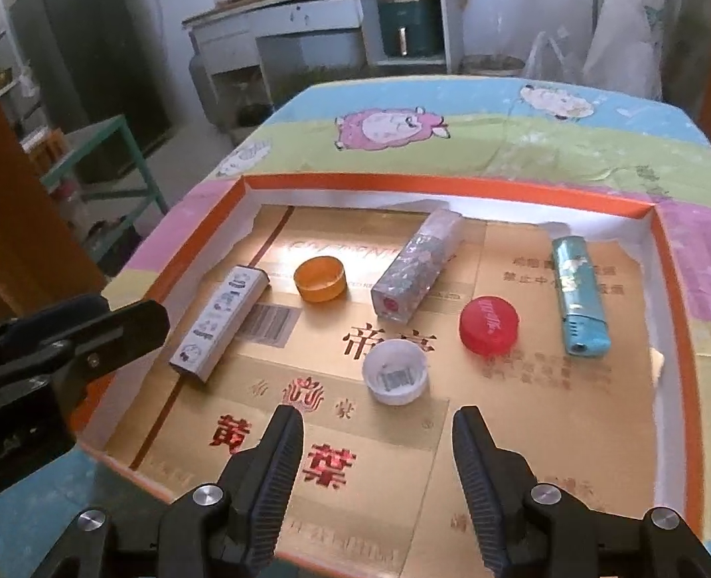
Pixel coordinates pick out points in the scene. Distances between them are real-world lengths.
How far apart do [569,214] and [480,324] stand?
0.106 metres

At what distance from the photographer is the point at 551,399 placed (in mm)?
168

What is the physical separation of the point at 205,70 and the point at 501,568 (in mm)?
2158

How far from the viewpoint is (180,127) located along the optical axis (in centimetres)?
257.4

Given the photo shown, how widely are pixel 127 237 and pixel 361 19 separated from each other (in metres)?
1.273

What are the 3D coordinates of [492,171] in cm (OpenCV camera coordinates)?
(10.9, -9.6, 30.8)

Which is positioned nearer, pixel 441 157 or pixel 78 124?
pixel 441 157

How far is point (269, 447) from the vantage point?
0.309 feet

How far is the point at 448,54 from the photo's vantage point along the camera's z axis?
134.7 cm

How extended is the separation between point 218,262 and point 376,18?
1540 millimetres

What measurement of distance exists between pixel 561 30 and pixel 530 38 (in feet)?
1.714

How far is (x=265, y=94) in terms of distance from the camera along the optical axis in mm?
1800

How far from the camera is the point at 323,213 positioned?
0.301 metres

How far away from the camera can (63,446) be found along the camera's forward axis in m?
0.076

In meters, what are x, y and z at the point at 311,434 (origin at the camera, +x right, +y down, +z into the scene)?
(-0.021, 0.067, 0.183)

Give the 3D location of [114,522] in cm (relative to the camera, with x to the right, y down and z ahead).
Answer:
(-5.3, 4.8, 6.6)

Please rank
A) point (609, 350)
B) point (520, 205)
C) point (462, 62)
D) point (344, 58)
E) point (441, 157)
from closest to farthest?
point (609, 350) → point (520, 205) → point (441, 157) → point (462, 62) → point (344, 58)

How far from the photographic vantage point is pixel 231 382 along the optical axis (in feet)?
0.695

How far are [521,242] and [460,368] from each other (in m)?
0.101

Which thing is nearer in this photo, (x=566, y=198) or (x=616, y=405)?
(x=616, y=405)

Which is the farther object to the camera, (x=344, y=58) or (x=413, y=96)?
(x=344, y=58)

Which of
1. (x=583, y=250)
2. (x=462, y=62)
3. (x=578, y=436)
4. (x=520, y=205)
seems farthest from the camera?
(x=462, y=62)

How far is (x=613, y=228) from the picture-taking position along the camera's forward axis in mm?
220
